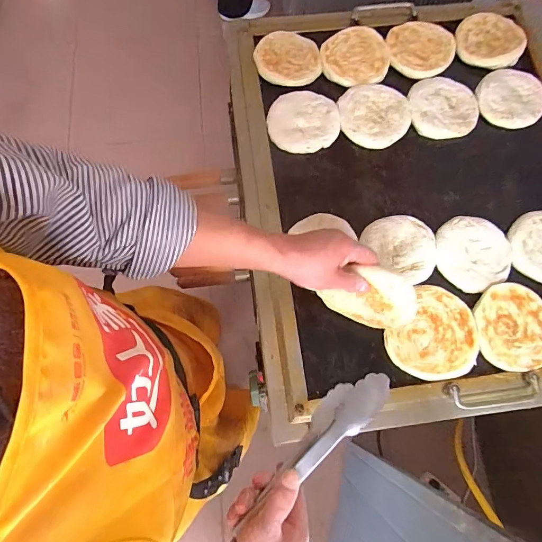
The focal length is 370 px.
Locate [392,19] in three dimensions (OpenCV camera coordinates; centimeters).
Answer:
(23.9, -49.5, 73.6)

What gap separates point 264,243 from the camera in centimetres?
42.3

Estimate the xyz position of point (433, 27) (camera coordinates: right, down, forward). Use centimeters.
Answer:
(31.3, -46.8, 72.0)

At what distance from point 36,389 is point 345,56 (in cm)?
73.7

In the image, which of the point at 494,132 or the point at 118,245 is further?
the point at 494,132

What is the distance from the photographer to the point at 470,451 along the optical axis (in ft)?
3.550

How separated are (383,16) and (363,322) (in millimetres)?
611

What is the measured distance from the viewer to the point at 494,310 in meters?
0.565

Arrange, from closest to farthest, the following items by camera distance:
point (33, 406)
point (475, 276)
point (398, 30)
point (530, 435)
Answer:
point (33, 406) < point (475, 276) < point (398, 30) < point (530, 435)

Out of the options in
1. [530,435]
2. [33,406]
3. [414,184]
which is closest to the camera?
[33,406]

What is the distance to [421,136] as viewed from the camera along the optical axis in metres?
0.675

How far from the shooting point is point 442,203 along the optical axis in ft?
2.082

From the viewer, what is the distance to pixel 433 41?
2.331 ft

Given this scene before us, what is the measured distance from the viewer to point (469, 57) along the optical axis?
0.704m

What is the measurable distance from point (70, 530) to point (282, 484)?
21.1cm

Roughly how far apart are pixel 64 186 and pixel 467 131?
0.664m

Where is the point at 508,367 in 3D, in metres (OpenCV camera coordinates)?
(0.349, 0.142, 0.550)

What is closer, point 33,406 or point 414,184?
point 33,406

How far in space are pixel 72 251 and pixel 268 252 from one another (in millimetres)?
199

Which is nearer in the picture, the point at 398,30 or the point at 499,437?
the point at 398,30

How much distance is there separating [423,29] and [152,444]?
2.735ft

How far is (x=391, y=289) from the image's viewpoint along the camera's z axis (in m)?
0.466

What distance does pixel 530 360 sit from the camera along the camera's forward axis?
1.802ft
